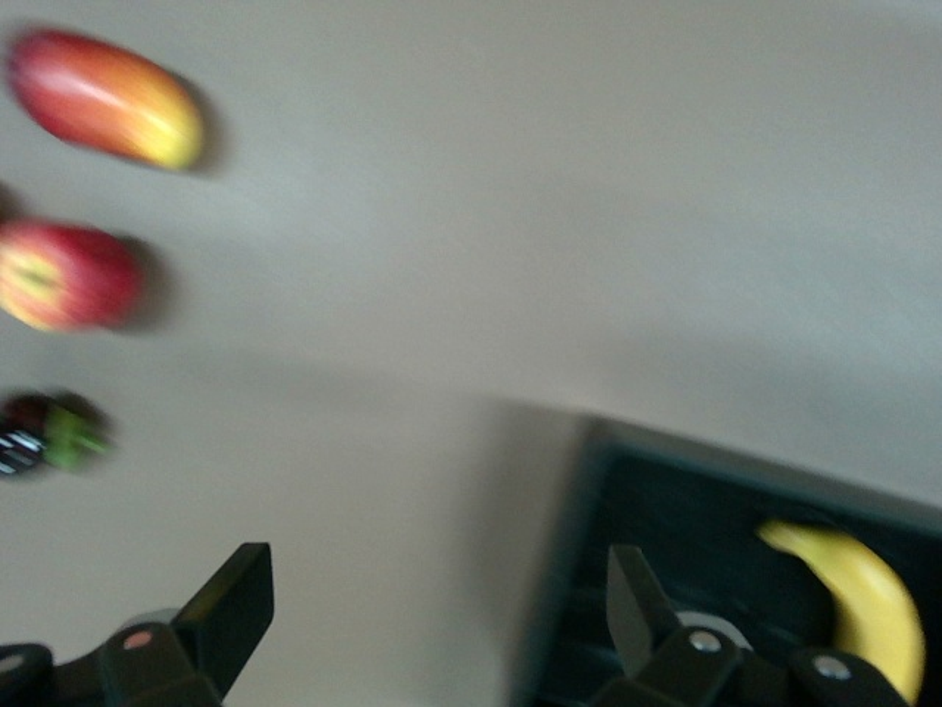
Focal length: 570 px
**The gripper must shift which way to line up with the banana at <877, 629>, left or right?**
right

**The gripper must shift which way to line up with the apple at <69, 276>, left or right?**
left

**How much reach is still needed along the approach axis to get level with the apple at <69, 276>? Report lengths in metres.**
0.188 metres

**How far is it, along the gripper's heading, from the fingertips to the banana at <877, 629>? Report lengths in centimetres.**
19.8 centimetres

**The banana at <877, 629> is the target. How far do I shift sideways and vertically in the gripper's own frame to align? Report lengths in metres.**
right: 0.275 metres, then down: 0.133 metres

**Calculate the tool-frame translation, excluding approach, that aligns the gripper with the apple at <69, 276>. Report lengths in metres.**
left: 0.236 metres, then up: 0.097 metres

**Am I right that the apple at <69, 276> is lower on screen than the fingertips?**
no

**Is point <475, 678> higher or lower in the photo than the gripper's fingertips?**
lower

